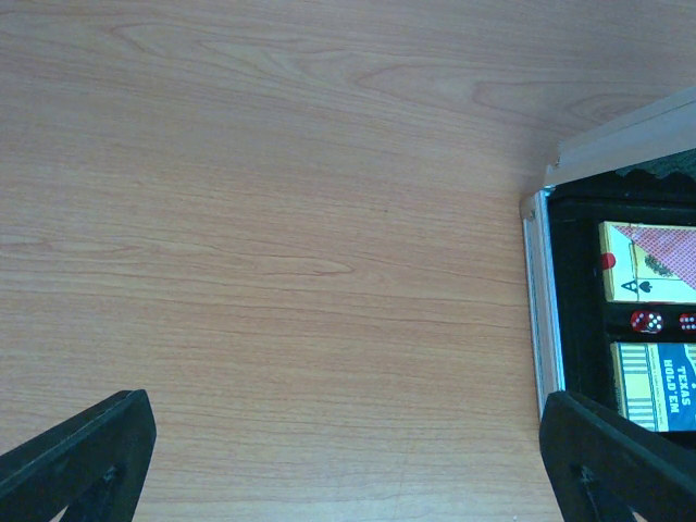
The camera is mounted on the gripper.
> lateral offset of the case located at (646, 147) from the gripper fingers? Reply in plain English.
Should be 17.0 centimeters right.
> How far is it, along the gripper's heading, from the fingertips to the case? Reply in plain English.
Still 17.4 centimeters.
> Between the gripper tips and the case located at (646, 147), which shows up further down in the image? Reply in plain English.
In the image, the gripper tips appear further down.
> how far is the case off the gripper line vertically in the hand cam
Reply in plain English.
Target offset 3.1 centimeters up.
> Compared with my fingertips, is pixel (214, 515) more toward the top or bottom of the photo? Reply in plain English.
Pixel (214, 515) is nearer the bottom of the photo than the fingertips.
